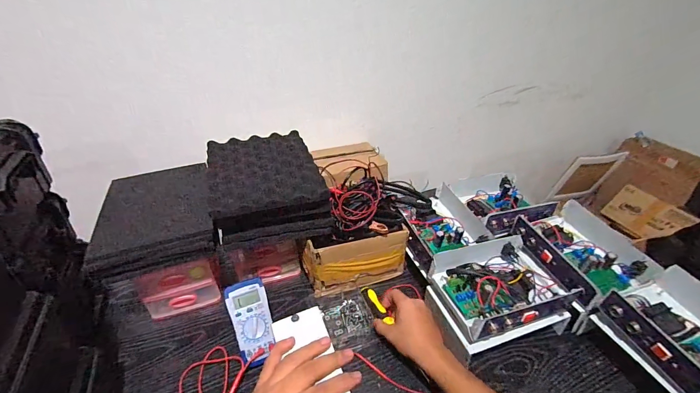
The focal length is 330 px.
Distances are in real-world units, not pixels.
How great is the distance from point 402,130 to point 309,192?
4.757ft

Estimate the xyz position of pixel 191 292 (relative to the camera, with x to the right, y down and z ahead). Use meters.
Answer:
(-0.316, 0.192, 0.653)

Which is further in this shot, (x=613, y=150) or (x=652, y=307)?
(x=613, y=150)

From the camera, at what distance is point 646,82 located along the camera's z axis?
50.55 inches

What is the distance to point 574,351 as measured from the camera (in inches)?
22.63

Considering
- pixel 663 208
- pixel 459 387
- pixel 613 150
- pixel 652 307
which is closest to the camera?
pixel 459 387

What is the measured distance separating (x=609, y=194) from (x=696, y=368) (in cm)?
170.5

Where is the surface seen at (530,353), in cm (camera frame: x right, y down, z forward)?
(31.5, 27.5, 57.4)

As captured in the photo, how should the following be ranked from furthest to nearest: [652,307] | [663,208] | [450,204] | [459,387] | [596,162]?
[596,162], [663,208], [450,204], [652,307], [459,387]

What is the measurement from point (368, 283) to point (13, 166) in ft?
2.007

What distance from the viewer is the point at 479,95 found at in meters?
1.602

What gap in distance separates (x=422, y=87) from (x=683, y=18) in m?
0.943

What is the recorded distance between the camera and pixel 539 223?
71.1 cm

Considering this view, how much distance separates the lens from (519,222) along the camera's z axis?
0.695 m

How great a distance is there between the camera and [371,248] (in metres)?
0.649

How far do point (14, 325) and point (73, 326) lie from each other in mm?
241

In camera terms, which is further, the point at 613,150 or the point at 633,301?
the point at 613,150

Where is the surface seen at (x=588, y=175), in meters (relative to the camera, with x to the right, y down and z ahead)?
(1.216, -0.106, 1.676)

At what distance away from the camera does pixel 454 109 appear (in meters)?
1.785

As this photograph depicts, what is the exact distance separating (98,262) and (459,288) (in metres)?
0.584

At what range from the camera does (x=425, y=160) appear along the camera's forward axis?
2.120 metres

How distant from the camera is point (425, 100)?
5.690 ft
